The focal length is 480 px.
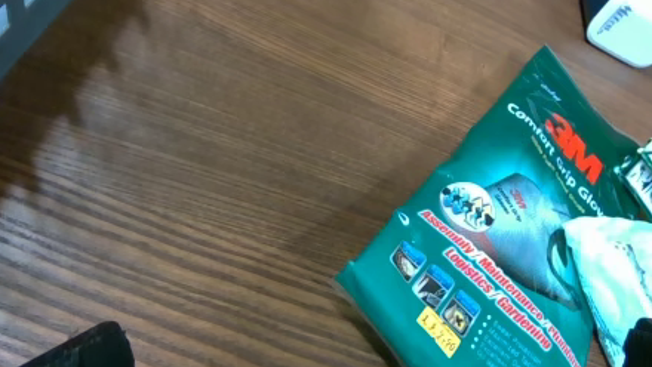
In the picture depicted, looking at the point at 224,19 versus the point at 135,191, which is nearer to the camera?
the point at 135,191

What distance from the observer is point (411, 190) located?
28.6 centimetres

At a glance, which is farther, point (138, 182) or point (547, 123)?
point (547, 123)

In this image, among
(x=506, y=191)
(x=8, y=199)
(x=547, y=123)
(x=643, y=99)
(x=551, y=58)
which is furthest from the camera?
(x=643, y=99)

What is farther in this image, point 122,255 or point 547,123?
point 547,123

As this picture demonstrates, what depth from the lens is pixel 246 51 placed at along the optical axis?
0.295m

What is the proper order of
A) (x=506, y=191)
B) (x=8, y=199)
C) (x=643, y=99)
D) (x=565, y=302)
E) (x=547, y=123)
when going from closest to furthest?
(x=8, y=199) → (x=565, y=302) → (x=506, y=191) → (x=547, y=123) → (x=643, y=99)

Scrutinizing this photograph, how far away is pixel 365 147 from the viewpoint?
11.42 inches

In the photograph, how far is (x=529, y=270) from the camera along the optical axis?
0.245 metres

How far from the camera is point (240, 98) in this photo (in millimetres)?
278

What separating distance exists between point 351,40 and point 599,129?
0.690ft

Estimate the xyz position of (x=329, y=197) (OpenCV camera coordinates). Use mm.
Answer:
(3, 8, 266)

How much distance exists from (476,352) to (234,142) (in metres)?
0.160

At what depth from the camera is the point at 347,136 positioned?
290mm

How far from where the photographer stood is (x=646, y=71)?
0.463m

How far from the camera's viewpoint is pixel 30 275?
0.667 ft

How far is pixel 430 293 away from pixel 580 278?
0.113 meters

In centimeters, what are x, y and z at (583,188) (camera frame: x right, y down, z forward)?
(18.0, 0.4, 31.9)

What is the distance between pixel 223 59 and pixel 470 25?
0.713 ft

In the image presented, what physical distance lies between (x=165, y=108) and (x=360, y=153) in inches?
4.31

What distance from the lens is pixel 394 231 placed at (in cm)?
23.1

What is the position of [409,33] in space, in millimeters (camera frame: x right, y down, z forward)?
(64, -114, 357)

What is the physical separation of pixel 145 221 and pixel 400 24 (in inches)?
9.25
